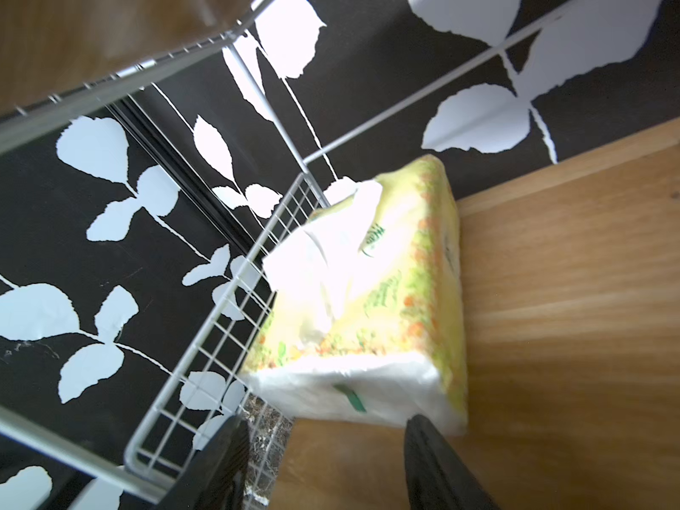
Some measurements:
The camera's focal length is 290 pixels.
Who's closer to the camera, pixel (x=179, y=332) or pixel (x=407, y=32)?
Pixel (x=407, y=32)
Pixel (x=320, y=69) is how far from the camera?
Around 11.5 inches
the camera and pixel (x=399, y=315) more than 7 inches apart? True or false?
False
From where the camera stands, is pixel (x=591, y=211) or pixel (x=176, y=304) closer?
Pixel (x=591, y=211)
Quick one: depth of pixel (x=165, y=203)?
Around 20.1 inches
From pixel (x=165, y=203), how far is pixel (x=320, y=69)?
Around 15.1 inches
